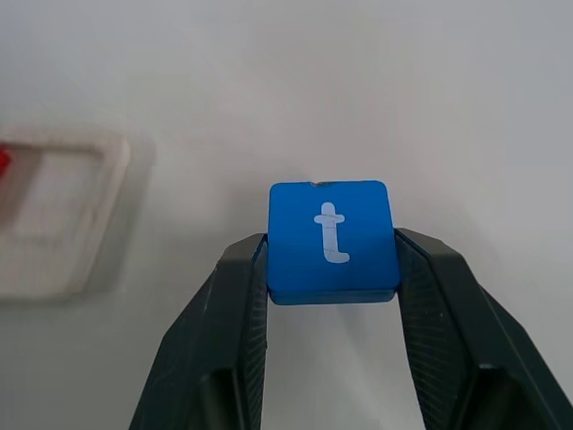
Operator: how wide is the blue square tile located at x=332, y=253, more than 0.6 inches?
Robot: Yes.
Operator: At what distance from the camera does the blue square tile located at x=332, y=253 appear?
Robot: Depth: 9.5 centimetres.
